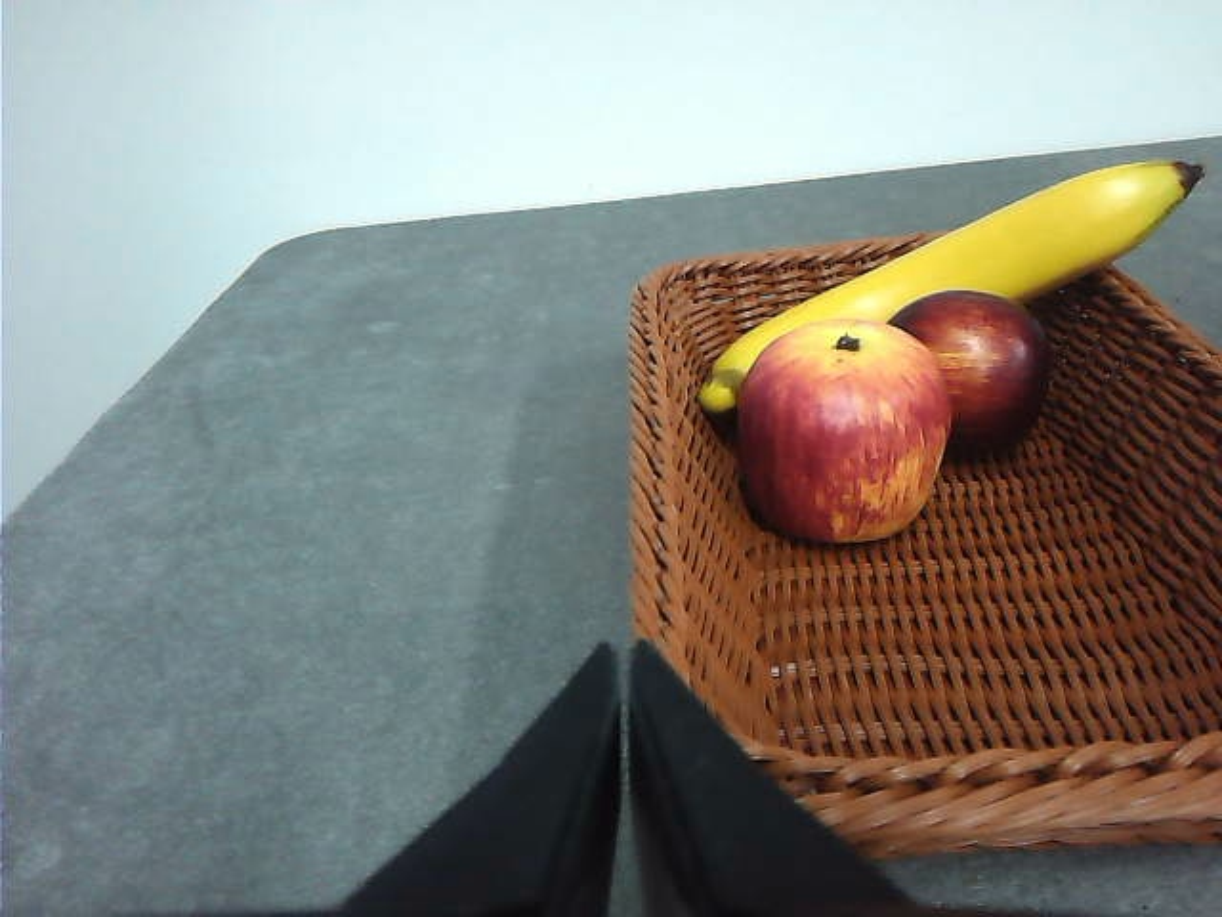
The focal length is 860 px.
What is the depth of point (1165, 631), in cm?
25.8
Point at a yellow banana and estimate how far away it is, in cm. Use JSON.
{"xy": [1058, 234], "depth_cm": 33.0}
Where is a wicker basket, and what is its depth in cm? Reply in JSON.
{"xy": [995, 677], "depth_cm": 24.9}
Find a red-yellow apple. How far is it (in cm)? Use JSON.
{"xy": [842, 400], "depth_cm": 26.5}
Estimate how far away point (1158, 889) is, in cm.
20.3
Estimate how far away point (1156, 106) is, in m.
0.670
